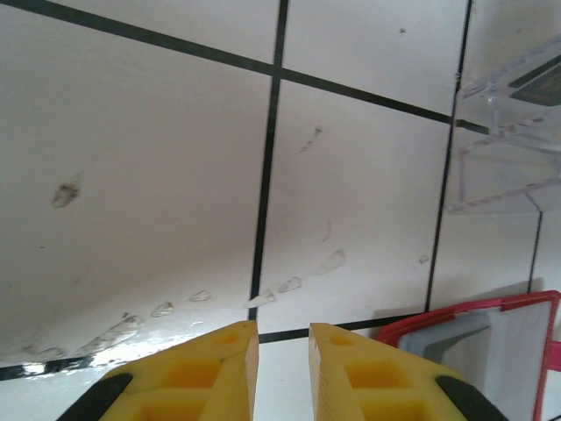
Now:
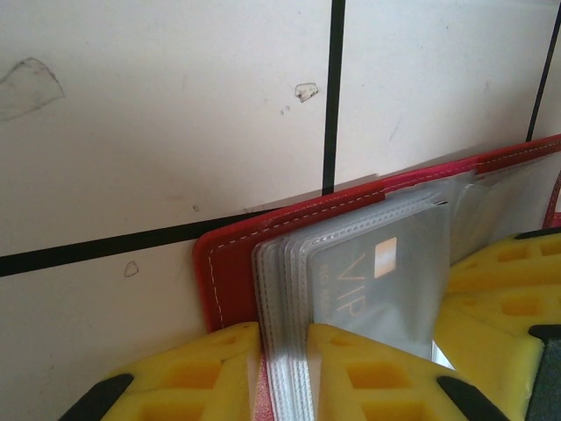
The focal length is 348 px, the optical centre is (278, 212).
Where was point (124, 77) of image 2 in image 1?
[363, 255]
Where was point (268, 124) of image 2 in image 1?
[407, 274]
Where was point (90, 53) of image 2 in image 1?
[356, 247]
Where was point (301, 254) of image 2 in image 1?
[419, 341]
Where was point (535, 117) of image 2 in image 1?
[532, 270]
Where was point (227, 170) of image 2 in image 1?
[389, 295]
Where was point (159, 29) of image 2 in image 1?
[377, 237]
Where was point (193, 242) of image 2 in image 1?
[370, 329]
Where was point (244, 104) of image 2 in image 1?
[399, 266]
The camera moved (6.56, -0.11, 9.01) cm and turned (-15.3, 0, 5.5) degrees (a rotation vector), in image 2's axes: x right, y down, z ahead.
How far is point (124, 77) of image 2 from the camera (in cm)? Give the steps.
In image 1: (363, 255)
Lens distortion: small
Without the rotation = (363, 255) rotated by (15.3, 0, -5.5) degrees = (363, 153)
Parallax in x = 363 - 124 = 239 px
Pixels from centre = 363 - 278 = 85 px
Depth = (focal length · move right - pixels from centre · move ahead) / parallax = (348 · 6.56 - 85 · 9.01) / 239 = (2282.88 - 765.85) / 239 = 1517.03 / 239 = 6.3 cm
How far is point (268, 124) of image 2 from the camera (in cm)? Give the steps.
In image 1: (407, 274)
Lens distortion: small
Without the rotation = (407, 274) rotated by (15.3, 0, -5.5) degrees = (407, 168)
Parallax in x = 407 - 268 = 139 px
Pixels from centre = 407 - 278 = 129 px
Depth = (focal length · move right - pixels from centre · move ahead) / parallax = (348 · 6.56 - 129 · 9.01) / 139 = (2282.88 - 1162.29) / 139 = 1120.59 / 139 = 8.1 cm
